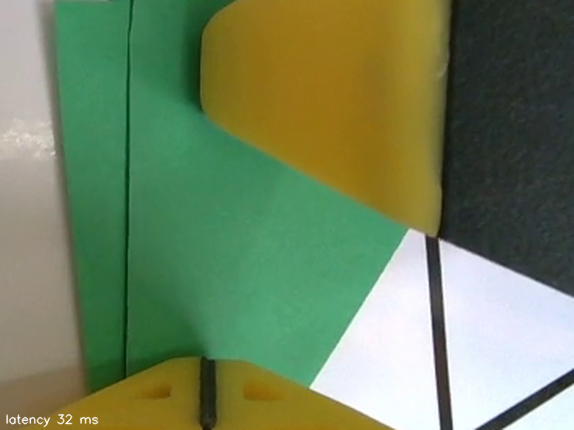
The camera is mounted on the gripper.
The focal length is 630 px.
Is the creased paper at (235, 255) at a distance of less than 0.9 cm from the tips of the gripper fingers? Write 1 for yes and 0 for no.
0
